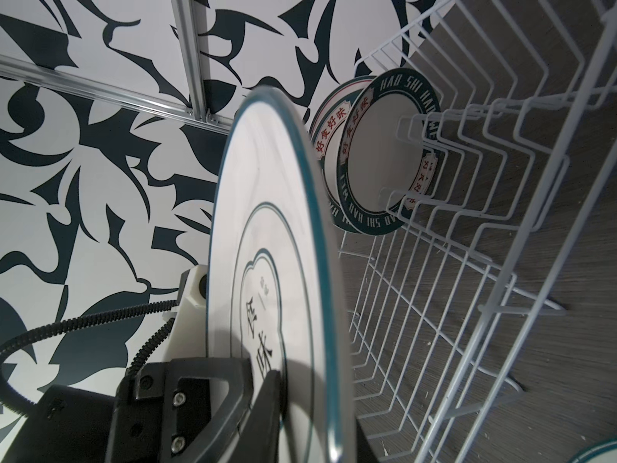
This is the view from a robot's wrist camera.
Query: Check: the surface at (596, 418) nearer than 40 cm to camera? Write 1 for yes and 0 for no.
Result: 1
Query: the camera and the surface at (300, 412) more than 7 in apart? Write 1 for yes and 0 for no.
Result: 0
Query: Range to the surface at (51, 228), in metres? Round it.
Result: 0.62 m
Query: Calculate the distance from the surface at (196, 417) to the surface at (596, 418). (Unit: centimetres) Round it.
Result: 26 cm
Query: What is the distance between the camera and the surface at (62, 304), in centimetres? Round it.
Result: 61 cm
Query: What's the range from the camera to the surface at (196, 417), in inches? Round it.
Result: 6 in
